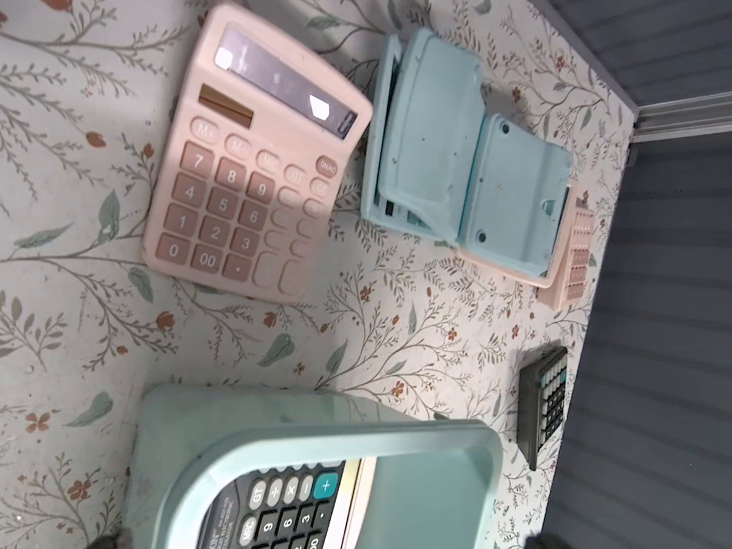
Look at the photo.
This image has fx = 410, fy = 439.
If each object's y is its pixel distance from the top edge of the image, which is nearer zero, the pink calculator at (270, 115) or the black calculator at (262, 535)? the pink calculator
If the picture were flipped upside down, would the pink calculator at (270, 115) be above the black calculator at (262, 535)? no
